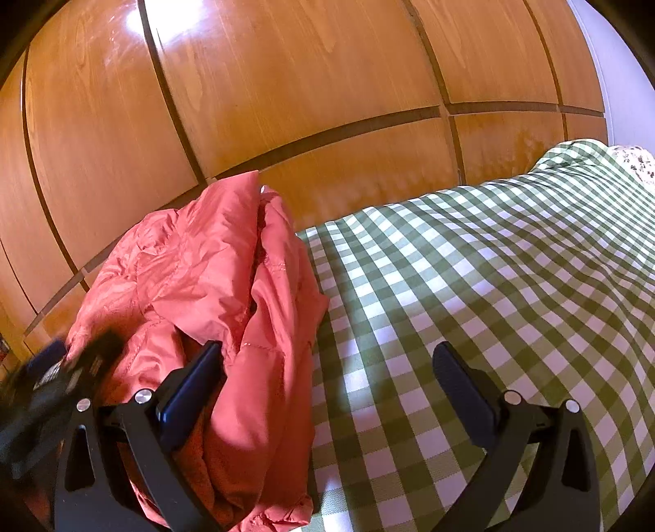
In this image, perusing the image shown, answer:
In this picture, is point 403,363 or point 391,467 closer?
point 391,467

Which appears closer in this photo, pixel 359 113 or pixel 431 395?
pixel 431 395

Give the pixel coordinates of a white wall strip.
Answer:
(622, 82)

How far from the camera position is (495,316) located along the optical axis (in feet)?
0.497

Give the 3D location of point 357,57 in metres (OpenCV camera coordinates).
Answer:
(0.053, -0.374, 0.317)

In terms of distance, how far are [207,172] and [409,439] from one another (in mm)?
462

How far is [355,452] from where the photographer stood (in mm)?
114

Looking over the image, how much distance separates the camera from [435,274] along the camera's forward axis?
0.698 feet

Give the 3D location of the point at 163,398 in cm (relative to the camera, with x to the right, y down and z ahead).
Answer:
(-5.5, 4.3, 6.6)

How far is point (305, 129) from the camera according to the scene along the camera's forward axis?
378 millimetres

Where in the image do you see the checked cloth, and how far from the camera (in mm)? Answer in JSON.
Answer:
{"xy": [491, 266], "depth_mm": 192}

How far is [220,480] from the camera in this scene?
2.61 inches

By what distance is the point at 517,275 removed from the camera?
173 millimetres

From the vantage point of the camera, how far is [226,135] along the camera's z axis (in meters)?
0.362

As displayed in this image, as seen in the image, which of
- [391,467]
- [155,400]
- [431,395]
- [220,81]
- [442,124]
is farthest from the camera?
[442,124]

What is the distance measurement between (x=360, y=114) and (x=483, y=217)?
0.878 feet

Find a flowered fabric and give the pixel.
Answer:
[638, 164]

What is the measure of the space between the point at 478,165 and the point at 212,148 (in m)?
0.529

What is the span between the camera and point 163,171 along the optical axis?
14.54 inches

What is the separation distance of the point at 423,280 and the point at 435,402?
0.382 ft
